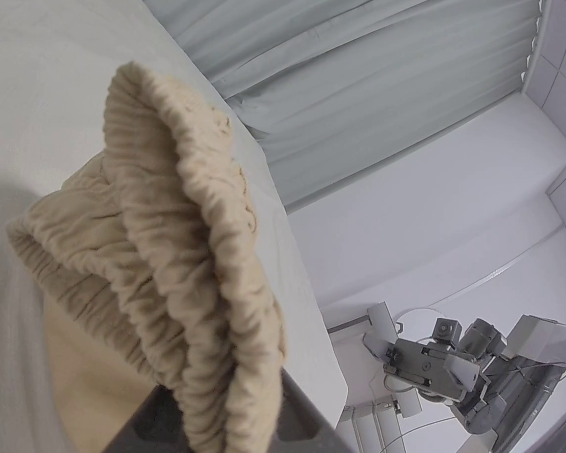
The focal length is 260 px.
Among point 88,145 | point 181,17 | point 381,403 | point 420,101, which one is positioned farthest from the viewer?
point 381,403

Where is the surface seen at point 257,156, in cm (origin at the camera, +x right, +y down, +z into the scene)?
(-12.9, -37.7, 135.8)

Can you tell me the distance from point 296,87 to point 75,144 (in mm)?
1307

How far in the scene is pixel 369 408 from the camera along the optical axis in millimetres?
2042

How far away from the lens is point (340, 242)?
213.0cm

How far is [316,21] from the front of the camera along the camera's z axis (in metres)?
1.031

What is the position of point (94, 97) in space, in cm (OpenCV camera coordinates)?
(-24.4, -17.5, 25.6)

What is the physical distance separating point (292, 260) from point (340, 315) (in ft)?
5.871

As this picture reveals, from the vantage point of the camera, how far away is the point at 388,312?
7.299ft

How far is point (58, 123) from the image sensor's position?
0.619 feet

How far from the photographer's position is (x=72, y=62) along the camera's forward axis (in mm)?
230

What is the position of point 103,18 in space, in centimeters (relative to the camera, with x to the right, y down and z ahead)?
(-34.7, -43.9, 34.6)

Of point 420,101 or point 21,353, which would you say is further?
point 420,101

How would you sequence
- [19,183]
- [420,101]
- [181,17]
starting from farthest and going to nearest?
[420,101] > [181,17] > [19,183]

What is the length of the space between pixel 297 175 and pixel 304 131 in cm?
43.0

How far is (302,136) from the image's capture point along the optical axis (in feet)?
5.358

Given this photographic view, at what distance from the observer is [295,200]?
221.7 centimetres

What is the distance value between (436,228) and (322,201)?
948mm

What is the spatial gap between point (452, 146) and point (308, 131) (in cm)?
136.0

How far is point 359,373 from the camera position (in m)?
2.368

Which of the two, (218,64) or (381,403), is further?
(381,403)

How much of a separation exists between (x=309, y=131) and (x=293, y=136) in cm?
10.5

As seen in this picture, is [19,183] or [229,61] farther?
[229,61]
